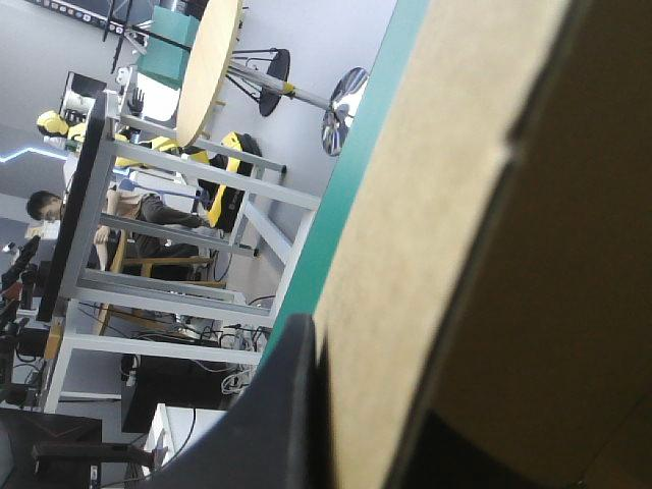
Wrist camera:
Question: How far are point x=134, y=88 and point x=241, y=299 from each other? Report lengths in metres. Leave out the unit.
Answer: 2.20

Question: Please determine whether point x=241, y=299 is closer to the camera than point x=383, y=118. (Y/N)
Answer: N.

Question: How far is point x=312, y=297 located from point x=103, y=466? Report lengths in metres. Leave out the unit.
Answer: 1.62

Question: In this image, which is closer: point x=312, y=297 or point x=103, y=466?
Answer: point x=312, y=297

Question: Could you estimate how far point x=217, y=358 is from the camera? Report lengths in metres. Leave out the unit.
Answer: 2.27

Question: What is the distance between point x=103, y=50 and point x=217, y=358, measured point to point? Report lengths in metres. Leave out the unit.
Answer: 3.64

